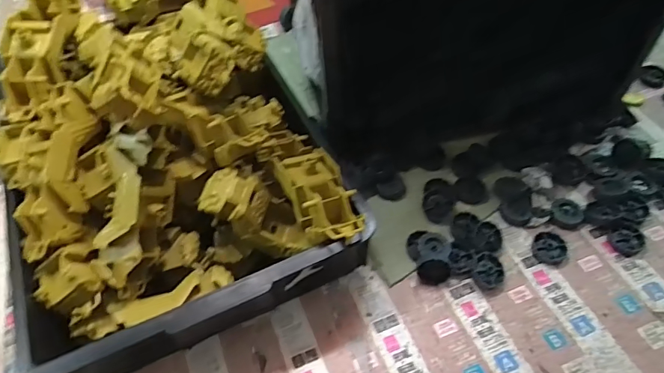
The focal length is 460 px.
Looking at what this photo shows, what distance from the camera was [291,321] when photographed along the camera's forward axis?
0.51 meters

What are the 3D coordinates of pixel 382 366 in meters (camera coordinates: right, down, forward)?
(0.051, 0.185, 0.472)

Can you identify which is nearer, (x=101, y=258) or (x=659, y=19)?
(x=101, y=258)

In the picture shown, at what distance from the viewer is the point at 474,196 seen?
587 mm

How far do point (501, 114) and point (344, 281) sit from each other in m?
0.30

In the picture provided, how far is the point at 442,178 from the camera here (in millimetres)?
595

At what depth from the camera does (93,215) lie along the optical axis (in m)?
0.47

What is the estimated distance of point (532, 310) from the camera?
49.4 centimetres

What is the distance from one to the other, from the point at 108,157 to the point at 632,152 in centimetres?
59.7

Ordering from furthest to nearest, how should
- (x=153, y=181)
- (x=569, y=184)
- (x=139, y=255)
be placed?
(x=569, y=184) → (x=153, y=181) → (x=139, y=255)

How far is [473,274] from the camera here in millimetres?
511

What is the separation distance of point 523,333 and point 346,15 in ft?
1.53

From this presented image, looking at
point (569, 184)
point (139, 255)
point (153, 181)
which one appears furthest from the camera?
point (569, 184)

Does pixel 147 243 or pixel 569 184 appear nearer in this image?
pixel 147 243

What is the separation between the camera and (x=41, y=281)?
44.0 centimetres

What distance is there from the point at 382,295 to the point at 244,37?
0.35 metres

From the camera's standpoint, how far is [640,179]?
0.56 metres

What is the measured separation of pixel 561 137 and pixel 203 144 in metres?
0.45

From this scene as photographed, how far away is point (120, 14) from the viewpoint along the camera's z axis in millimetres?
650

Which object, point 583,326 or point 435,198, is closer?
point 583,326

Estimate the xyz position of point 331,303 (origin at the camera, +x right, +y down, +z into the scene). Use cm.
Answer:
(-0.1, 13.1, 51.4)

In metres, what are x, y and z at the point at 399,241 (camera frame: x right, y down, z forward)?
(0.081, 0.066, 0.553)

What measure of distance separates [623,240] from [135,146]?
53.0 centimetres
